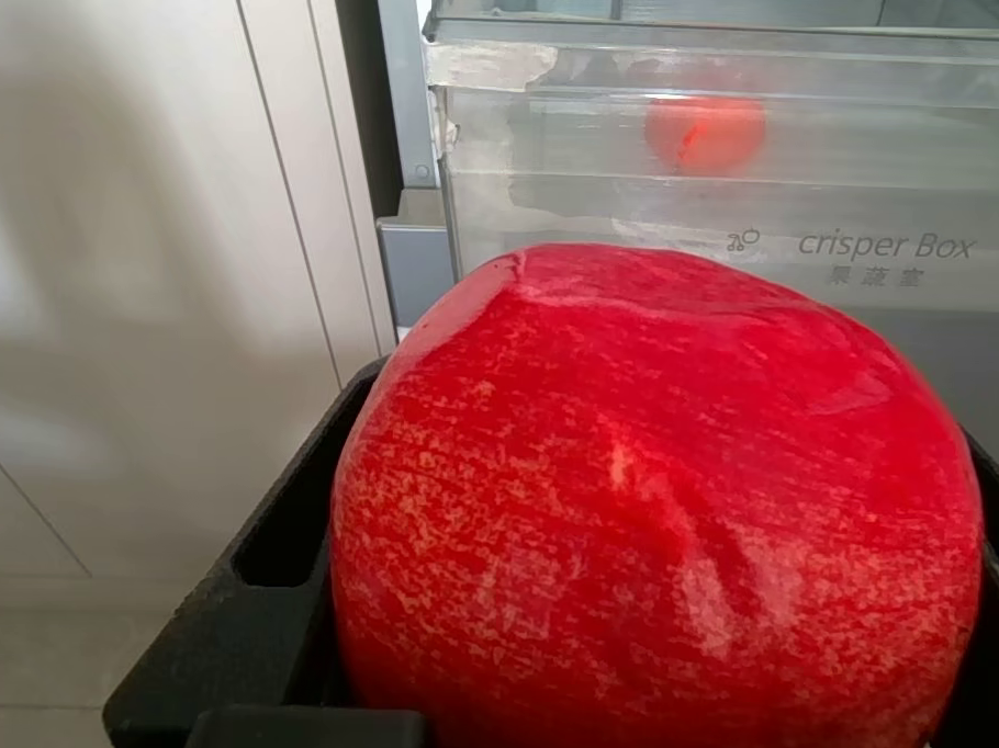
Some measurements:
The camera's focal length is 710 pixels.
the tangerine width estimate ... 0.035 m
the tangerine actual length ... 0.055 m
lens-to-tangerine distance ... 0.327 m
